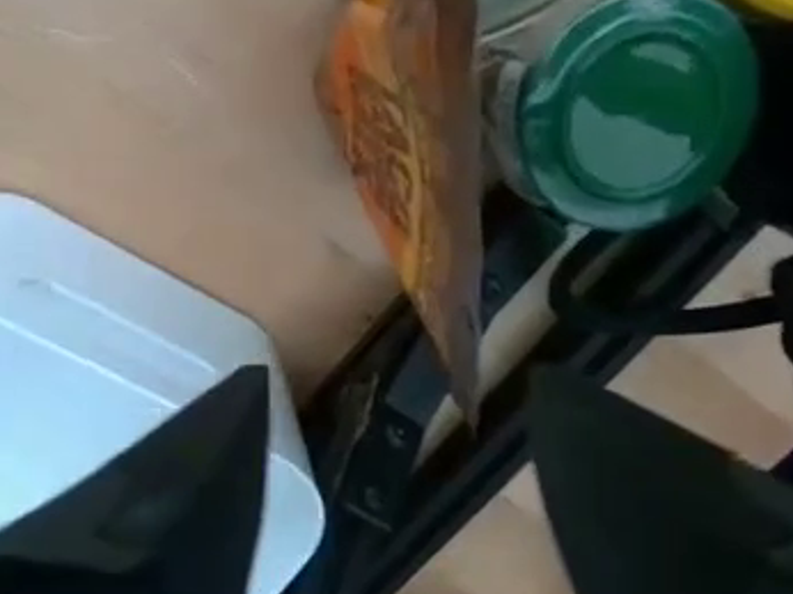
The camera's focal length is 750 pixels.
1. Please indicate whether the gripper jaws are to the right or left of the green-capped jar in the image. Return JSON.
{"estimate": "left"}
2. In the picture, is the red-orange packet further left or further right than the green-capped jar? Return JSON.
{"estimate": "left"}
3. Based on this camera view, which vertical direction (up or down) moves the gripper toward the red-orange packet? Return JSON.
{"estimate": "up"}
